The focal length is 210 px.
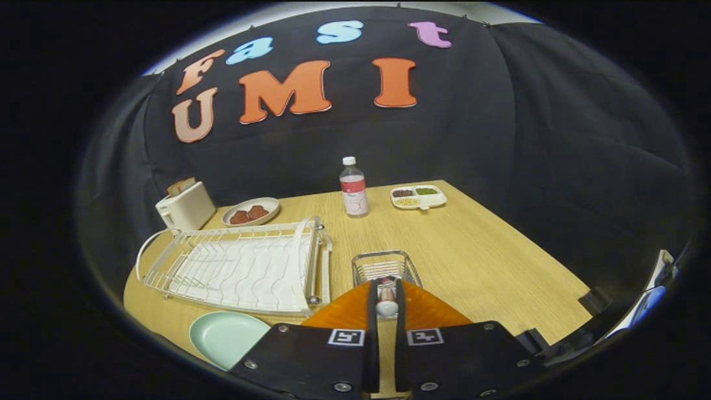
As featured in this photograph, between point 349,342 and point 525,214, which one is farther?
point 525,214

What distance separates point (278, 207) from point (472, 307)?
0.57 meters

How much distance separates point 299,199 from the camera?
710 millimetres

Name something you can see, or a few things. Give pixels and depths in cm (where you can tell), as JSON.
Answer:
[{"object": "dish rack", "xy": [237, 266], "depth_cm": 38.2}, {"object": "toaster", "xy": [184, 206]}, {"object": "basket", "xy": [385, 266]}, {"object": "spoon", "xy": [387, 305]}, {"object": "plate", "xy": [226, 337], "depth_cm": 20.5}, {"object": "bottle", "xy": [353, 188], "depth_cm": 49.4}]

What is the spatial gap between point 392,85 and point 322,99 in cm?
22.9

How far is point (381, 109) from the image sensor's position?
63.3 cm

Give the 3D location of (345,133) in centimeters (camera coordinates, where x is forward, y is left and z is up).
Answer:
(66.6, 3.7, 25.0)

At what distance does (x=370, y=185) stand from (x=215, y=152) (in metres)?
0.61

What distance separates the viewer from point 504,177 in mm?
733

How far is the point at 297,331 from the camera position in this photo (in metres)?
0.07

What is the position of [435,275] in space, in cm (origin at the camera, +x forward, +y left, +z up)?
(31.4, -12.9, -14.3)

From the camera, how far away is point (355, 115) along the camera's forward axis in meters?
0.64

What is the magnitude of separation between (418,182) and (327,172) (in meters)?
0.33

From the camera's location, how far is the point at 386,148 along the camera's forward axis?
0.69m

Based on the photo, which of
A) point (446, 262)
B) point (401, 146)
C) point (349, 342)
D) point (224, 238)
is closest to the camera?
point (349, 342)

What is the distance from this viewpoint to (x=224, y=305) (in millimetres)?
246

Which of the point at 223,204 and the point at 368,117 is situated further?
the point at 223,204

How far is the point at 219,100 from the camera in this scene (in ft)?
1.88
